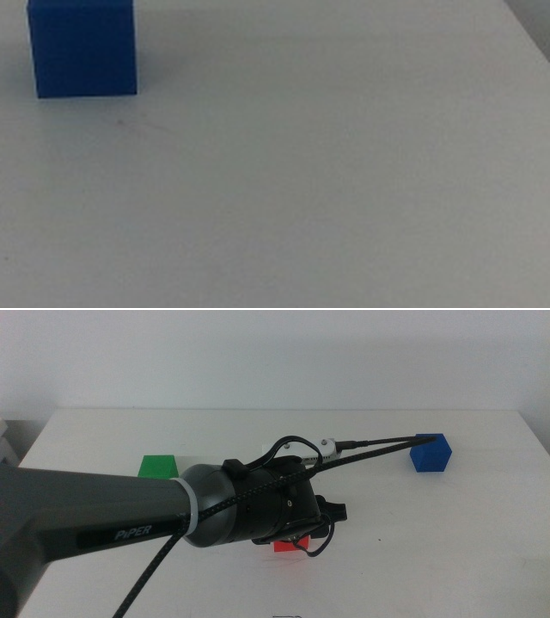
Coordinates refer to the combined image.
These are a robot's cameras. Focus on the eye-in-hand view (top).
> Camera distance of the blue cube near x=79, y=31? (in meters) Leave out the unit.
0.442
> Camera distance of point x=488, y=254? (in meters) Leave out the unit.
0.376
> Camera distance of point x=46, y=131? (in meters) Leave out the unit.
0.438
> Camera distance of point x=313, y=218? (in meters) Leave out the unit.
0.391
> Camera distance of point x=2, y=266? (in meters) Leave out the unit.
0.353
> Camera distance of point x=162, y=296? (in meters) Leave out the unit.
0.344
